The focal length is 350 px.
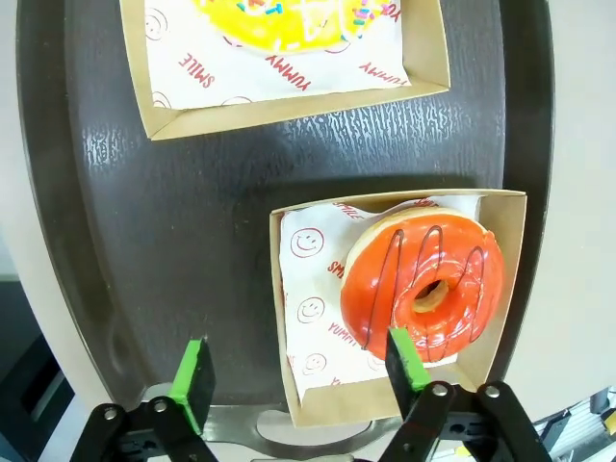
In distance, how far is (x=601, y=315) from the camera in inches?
9.61

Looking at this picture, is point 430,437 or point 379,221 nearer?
point 430,437

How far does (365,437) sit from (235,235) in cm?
17.3

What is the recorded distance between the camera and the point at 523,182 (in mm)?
174

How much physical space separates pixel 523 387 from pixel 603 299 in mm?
115

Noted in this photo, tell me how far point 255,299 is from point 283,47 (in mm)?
141

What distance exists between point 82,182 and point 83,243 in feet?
0.121

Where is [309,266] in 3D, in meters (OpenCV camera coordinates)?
(0.001, 0.017, 0.192)

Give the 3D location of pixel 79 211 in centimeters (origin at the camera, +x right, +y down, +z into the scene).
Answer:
(-13.6, -1.5, 17.6)

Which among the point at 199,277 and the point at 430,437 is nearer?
the point at 430,437

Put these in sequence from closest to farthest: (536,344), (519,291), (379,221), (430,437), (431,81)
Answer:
(430,437) → (431,81) → (379,221) → (519,291) → (536,344)

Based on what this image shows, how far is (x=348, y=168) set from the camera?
179mm

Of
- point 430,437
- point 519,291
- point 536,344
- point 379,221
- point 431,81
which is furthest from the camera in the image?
point 536,344

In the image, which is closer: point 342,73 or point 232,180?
point 342,73

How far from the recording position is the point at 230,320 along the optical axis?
0.689ft

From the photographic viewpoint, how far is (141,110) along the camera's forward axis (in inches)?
4.98

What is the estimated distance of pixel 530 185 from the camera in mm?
170

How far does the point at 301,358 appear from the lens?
0.700 ft

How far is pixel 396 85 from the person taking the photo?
0.486 feet

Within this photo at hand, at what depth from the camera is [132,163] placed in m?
0.172

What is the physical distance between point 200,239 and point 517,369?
0.280 meters

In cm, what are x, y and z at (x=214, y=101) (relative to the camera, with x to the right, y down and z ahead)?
(-4.4, -6.3, 15.2)

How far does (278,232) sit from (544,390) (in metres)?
0.318
